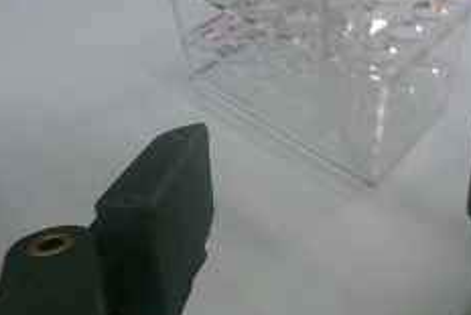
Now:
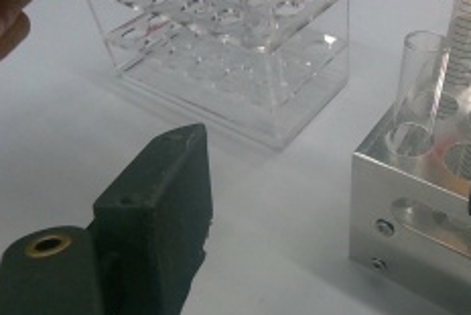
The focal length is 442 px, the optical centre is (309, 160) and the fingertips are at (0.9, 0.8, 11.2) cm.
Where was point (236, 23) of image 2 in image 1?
[337, 38]
